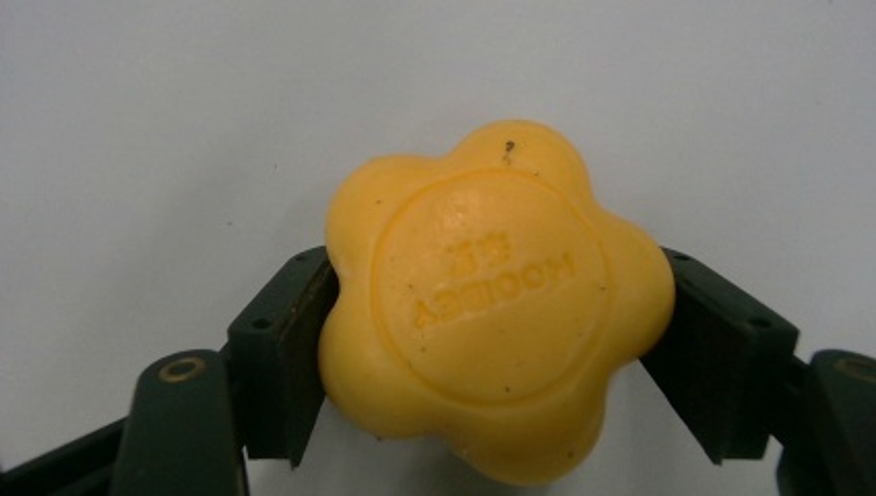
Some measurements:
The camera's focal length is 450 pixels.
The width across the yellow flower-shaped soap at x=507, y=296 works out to 2.1 in.
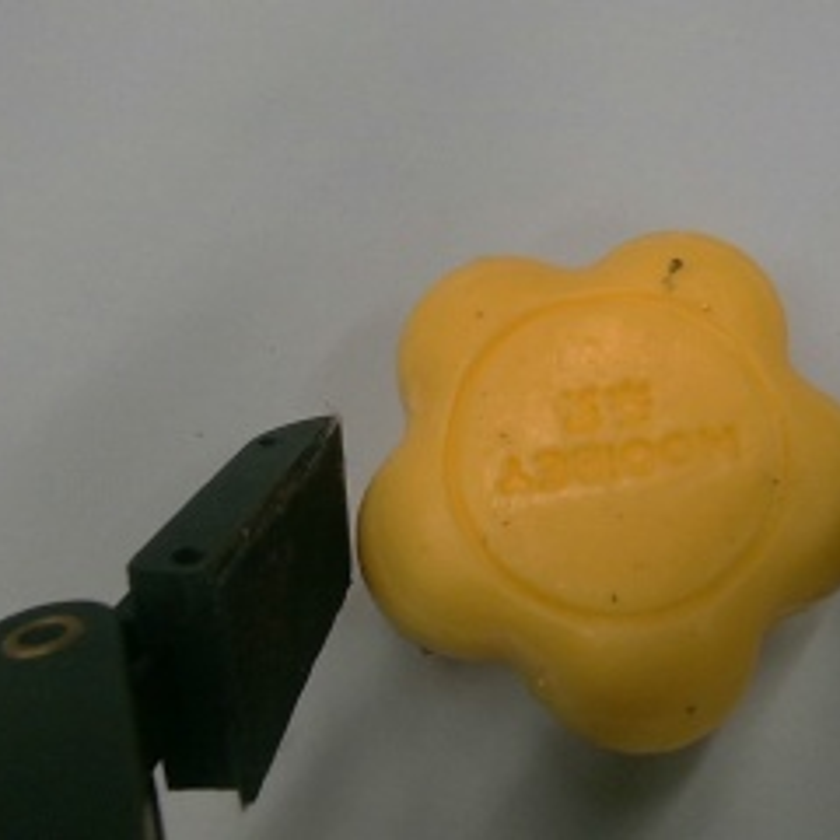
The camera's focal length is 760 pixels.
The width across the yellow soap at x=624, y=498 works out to 2.2 in.
